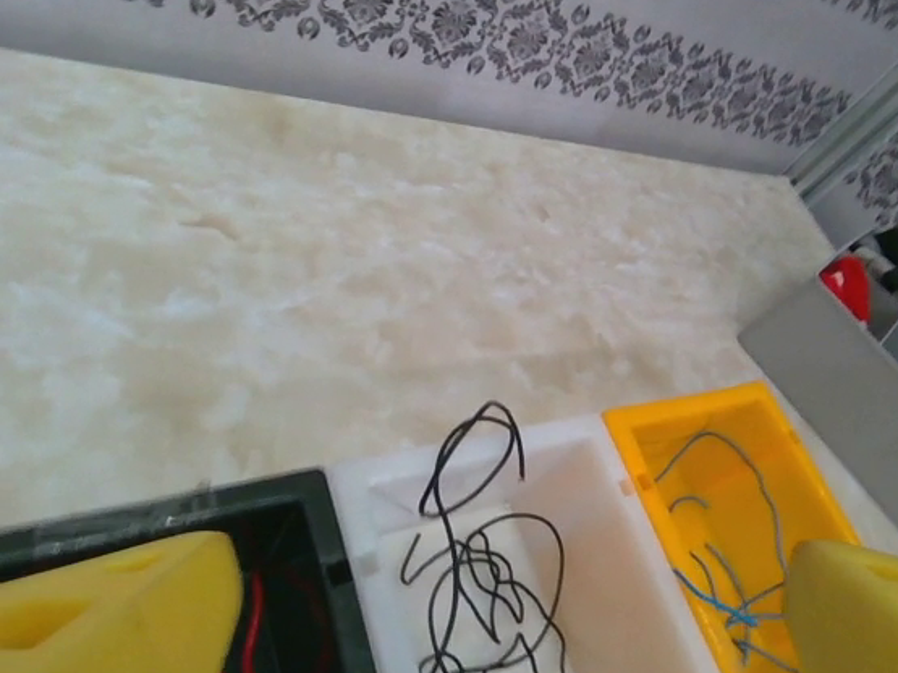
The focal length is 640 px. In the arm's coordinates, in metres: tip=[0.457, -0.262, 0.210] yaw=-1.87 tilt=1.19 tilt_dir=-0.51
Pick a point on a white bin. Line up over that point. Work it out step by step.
White bin: at (639, 656)
Going straight down, the gripper lands: below the picture
Offset right in the picture ≈ 0.126 m
Offset up in the picture ≈ 0.027 m
Picture right, in the arm's axes = (cos(yaw), sin(yaw)) = (cos(-1.87), sin(-1.87)) = (-0.295, -0.956)
Picture up, in the arm's axes = (-sin(yaw), cos(yaw)) = (0.956, -0.295)
Move = offset right * picture right + offset up * picture up = 0.126 * (-0.295, -0.956) + 0.027 * (0.956, -0.295) = (-0.011, -0.128) m
New position = tip + move = (0.457, -0.262) + (-0.011, -0.128) = (0.446, -0.390) m
Distance to move = sqrt((-0.011)^2 + (-0.128)^2) = 0.128 m
Lined up before moving (within 0.02 m)? 0.128 >= 0.02, so no
